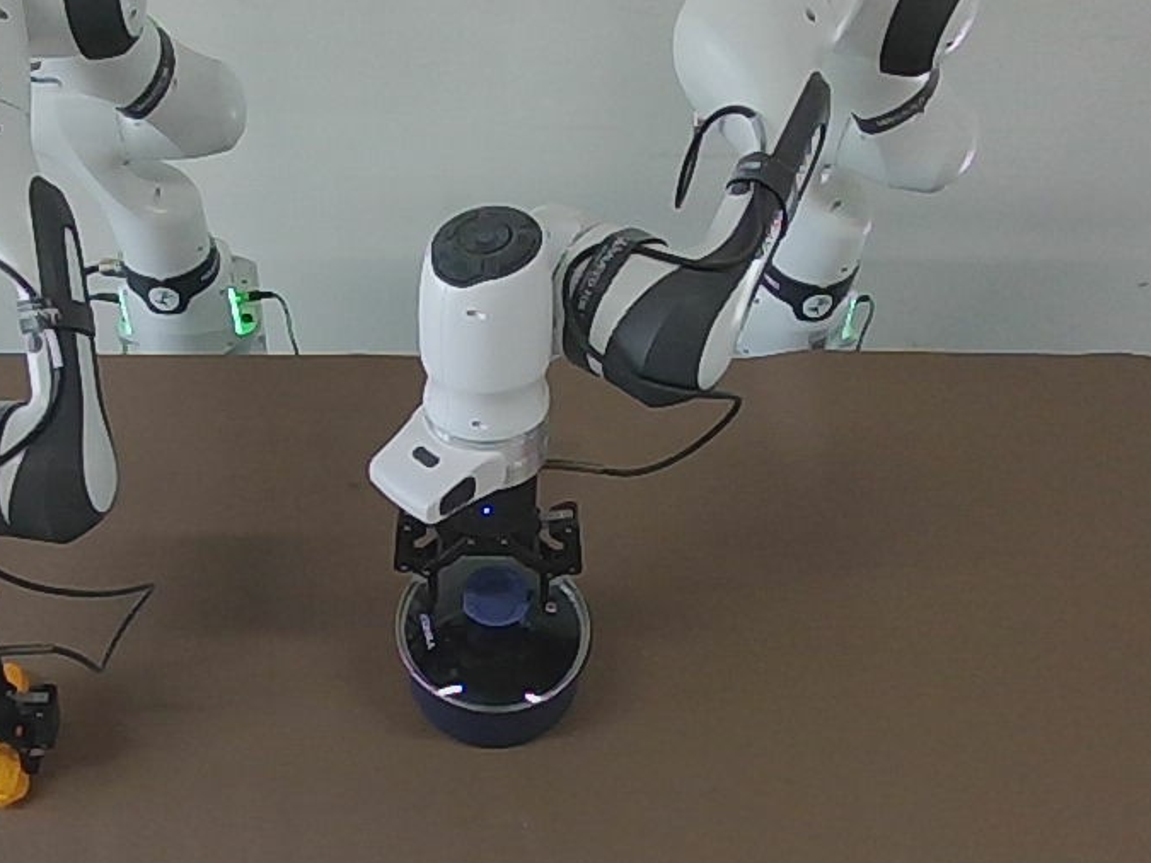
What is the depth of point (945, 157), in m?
1.101
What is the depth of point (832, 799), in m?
0.921
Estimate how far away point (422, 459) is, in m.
0.713
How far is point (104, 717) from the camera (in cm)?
96.0
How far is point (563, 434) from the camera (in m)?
1.175
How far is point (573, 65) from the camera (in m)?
1.621
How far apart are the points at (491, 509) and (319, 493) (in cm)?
40.1
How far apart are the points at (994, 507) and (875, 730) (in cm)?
31.8
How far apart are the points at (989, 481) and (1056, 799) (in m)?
0.363
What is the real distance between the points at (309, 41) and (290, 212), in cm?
31.6
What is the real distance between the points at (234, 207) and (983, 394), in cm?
124.9
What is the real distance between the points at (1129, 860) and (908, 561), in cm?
32.8
